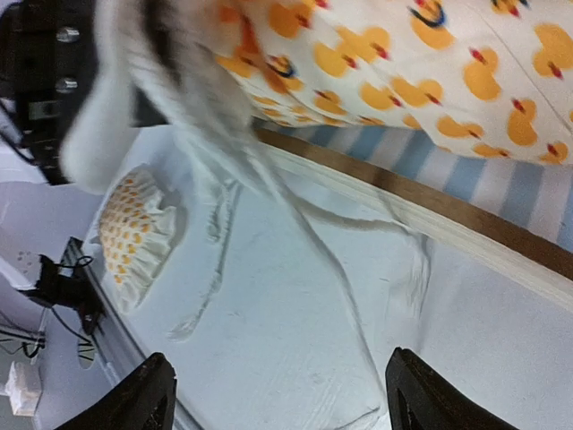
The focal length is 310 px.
Now determine: pixel column 261, row 251 or pixel column 168, row 59, which is farther from the camera? -> Depth comparison of pixel column 261, row 251 and pixel column 168, row 59: the farther is pixel column 261, row 251.
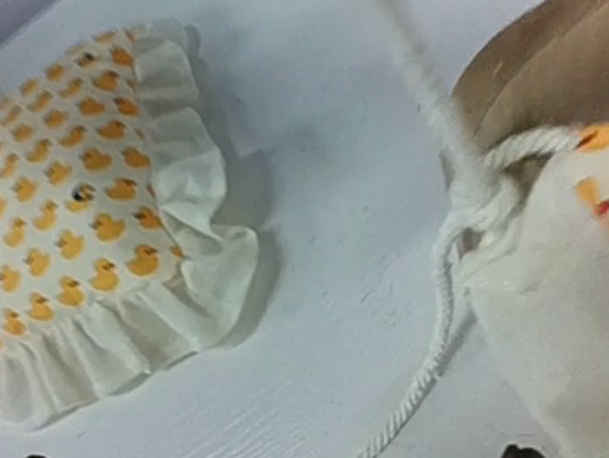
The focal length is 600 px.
Now determine: pixel column 223, row 37 or pixel column 516, row 274, which is farther from the camera? -> Depth comparison of pixel column 223, row 37 and pixel column 516, row 274: the farther is pixel column 223, row 37.
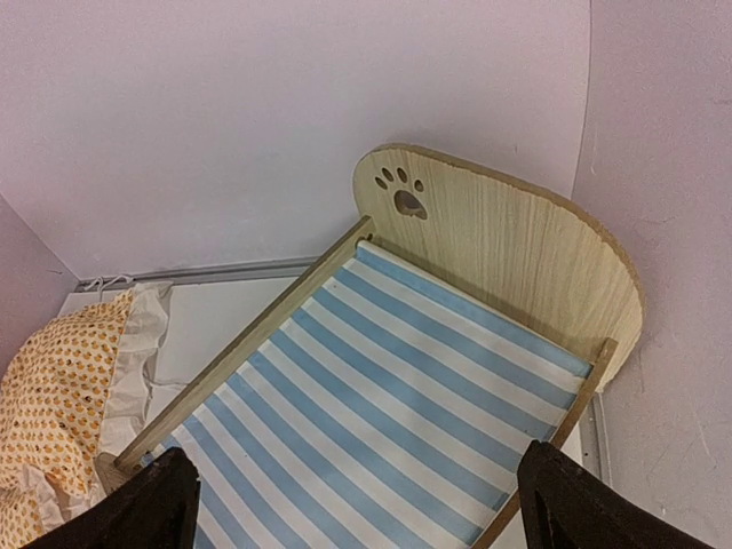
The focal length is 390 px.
Now determine: pixel column 323, row 18 or pixel column 246, row 315, which is farther from the camera? -> Depth comparison of pixel column 323, row 18 and pixel column 246, row 315: the farther is pixel column 246, row 315.
